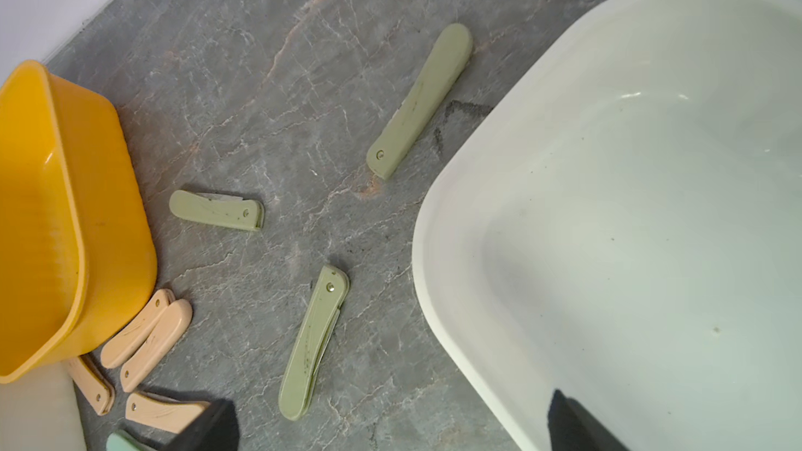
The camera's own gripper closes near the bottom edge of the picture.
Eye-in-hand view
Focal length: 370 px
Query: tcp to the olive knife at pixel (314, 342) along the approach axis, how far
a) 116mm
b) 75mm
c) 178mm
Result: a
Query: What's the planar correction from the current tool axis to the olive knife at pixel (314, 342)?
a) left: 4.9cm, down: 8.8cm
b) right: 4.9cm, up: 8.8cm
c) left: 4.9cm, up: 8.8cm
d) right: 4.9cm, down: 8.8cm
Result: a
